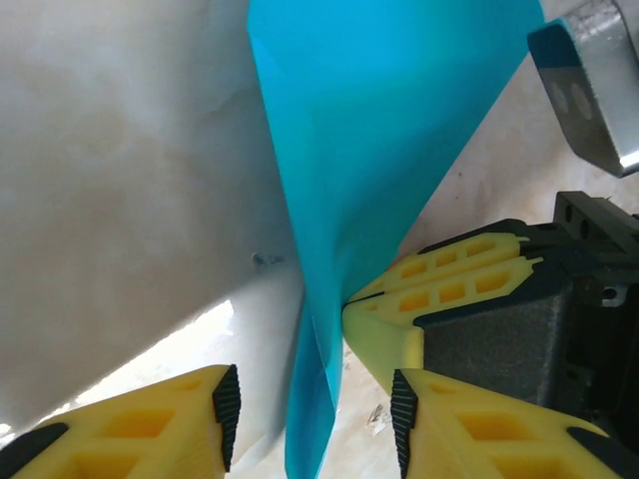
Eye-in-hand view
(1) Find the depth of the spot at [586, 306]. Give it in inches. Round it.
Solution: about 4 in
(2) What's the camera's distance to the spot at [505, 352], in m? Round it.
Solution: about 0.10 m
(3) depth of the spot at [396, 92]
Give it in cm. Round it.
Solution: about 14 cm
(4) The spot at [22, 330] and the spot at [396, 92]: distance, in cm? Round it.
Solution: about 13 cm
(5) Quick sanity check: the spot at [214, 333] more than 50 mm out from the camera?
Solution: yes
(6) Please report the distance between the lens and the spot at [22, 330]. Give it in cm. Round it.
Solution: about 9 cm
